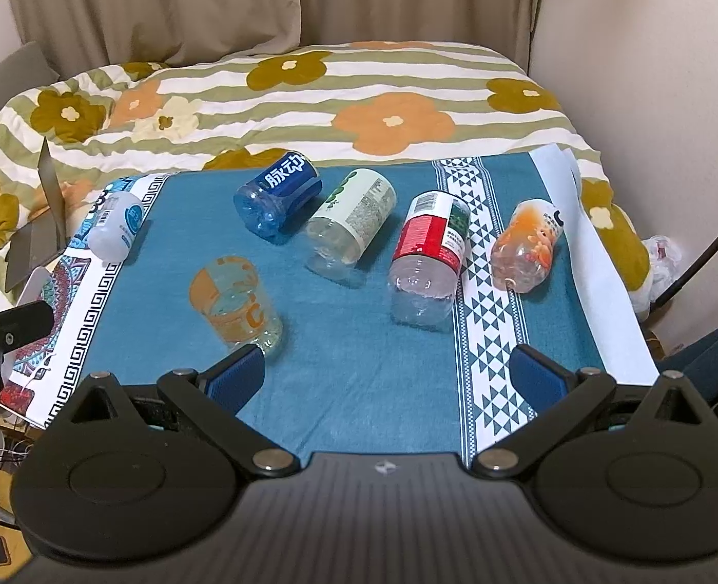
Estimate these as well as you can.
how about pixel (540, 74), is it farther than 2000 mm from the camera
No
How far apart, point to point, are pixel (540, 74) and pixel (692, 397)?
1434 mm
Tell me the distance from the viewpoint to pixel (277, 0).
981 mm
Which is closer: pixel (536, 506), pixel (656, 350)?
Pixel (536, 506)
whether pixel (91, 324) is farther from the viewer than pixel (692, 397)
Yes
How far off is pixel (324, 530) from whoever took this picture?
45 mm
